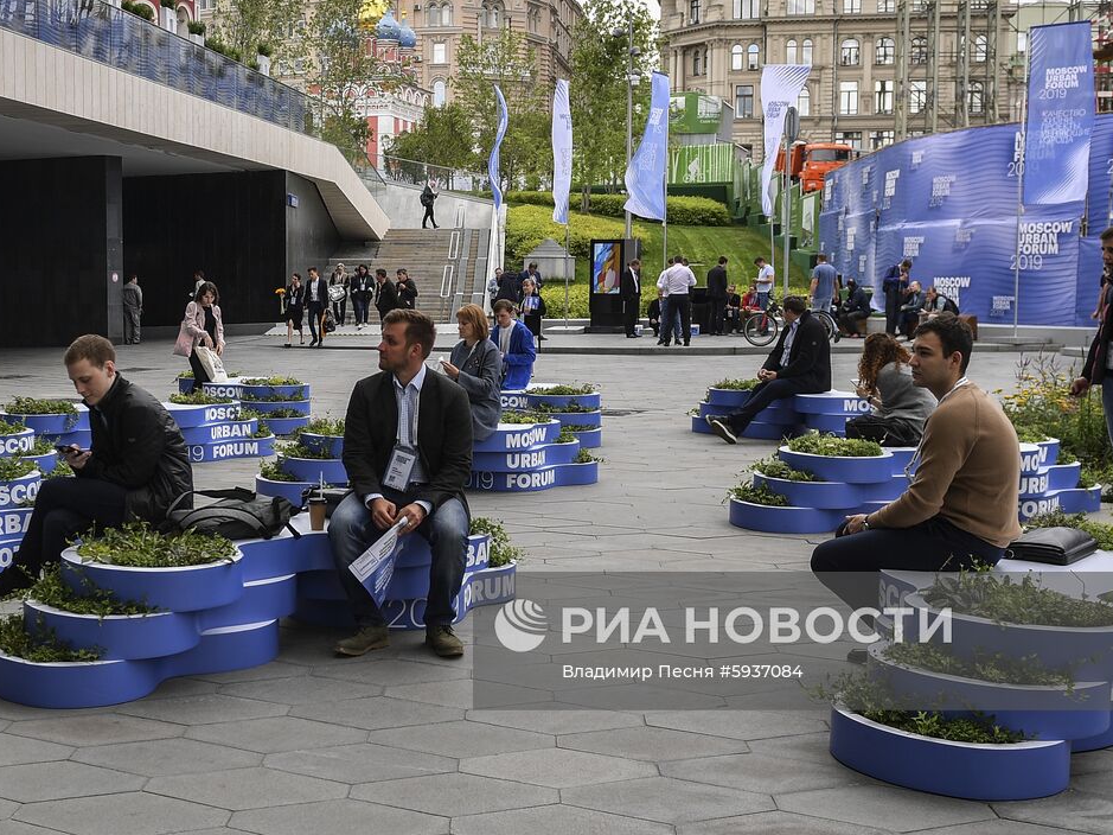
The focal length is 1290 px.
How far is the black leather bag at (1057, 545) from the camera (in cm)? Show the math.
Endpoints: (1008, 545), (1097, 545)
Real span: about 34.8 cm
Span in the image = 1097 - 1008 = 89 px
Depth = focal length * real span / span in the image = 1290 * 34.8 / 89 = 504.4 cm
